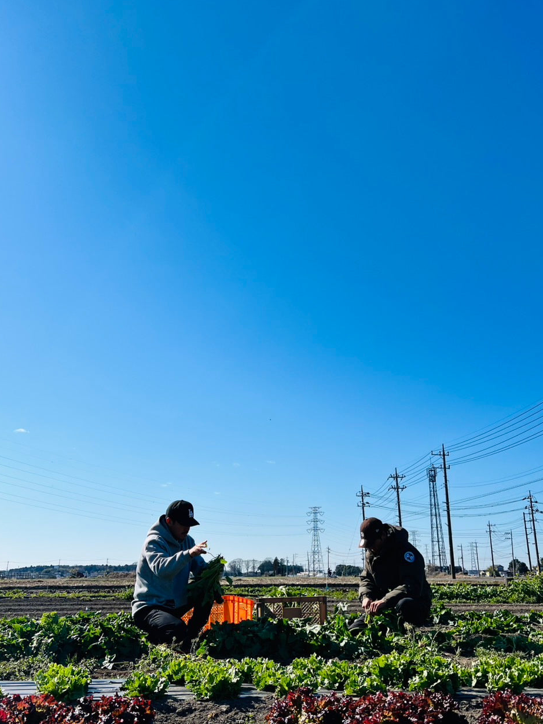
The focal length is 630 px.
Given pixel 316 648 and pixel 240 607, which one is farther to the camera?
pixel 240 607

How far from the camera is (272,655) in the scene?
736cm

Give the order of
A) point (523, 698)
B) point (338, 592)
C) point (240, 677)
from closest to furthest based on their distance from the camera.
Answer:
1. point (523, 698)
2. point (240, 677)
3. point (338, 592)

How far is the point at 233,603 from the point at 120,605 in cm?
1308

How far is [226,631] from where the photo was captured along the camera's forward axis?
755cm

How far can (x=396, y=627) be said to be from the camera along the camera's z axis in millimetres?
7917

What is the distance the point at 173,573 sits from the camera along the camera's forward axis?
7510mm

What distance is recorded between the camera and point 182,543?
320 inches

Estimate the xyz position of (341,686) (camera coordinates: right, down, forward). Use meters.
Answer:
(0.59, 2.77, 5.36)

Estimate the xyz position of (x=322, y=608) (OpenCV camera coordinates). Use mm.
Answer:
(813, 3964, 10098)

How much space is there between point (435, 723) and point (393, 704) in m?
0.26

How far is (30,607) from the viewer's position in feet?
73.3

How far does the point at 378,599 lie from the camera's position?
9.12 metres

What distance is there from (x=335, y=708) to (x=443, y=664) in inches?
88.1

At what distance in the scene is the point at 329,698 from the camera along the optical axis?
4106 millimetres

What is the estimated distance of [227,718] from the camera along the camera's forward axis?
488 cm

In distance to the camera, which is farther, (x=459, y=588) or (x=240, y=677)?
(x=459, y=588)

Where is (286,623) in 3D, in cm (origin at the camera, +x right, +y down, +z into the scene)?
(19, 327, 787)

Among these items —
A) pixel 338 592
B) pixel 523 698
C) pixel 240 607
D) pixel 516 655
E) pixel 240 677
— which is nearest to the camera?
pixel 523 698

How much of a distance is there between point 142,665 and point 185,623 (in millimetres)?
1391

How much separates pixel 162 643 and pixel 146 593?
23.9 inches

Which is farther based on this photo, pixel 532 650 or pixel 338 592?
pixel 338 592

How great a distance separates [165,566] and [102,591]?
3057 centimetres
